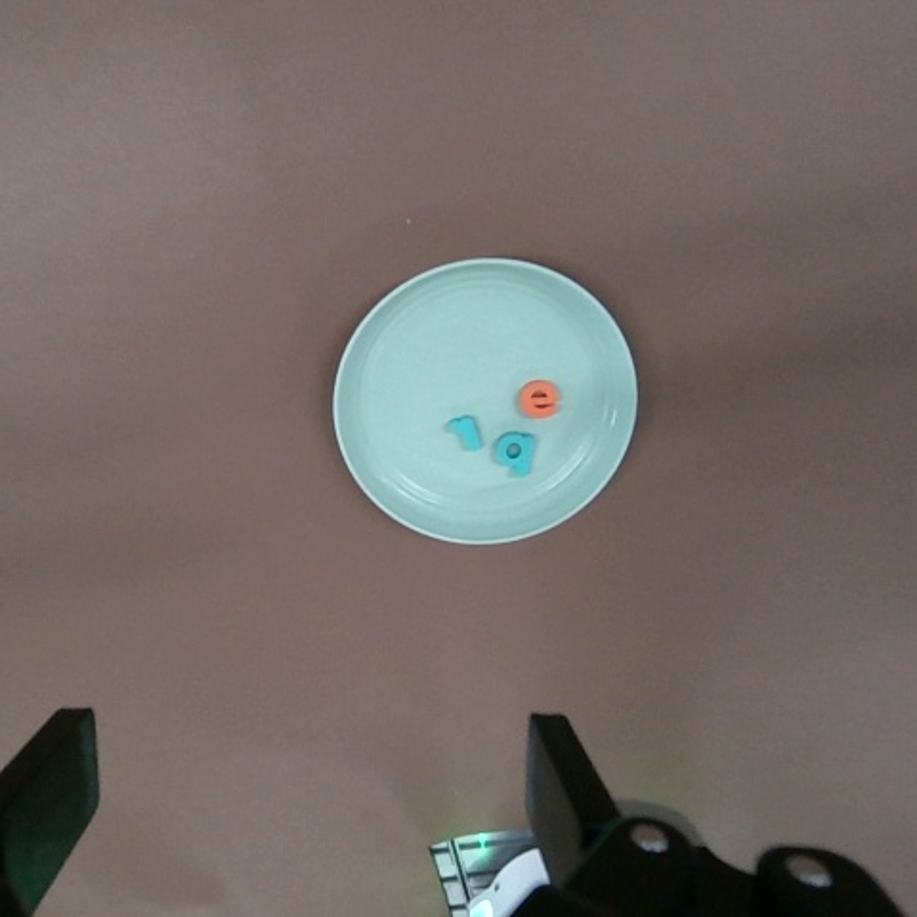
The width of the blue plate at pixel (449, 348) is 19.6 centimetres.
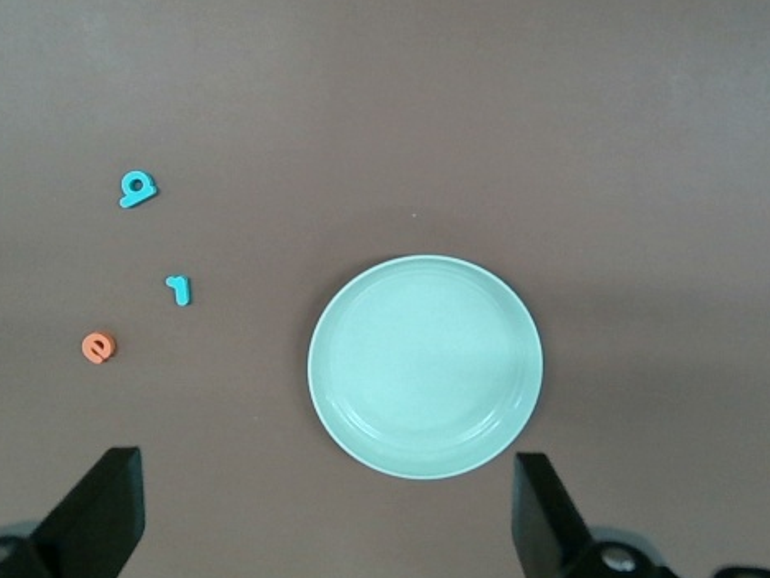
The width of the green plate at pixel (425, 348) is 19.8 centimetres.
